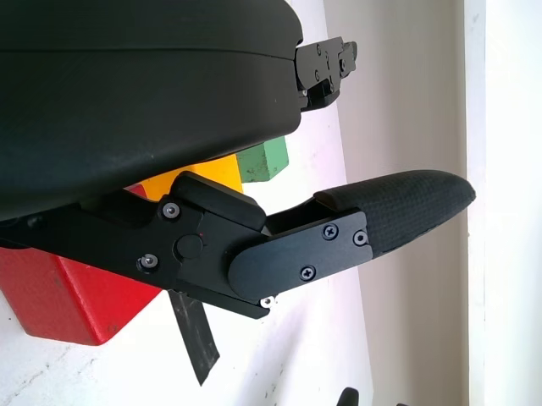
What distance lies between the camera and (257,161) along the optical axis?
9.90 inches

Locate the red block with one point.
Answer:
(59, 292)
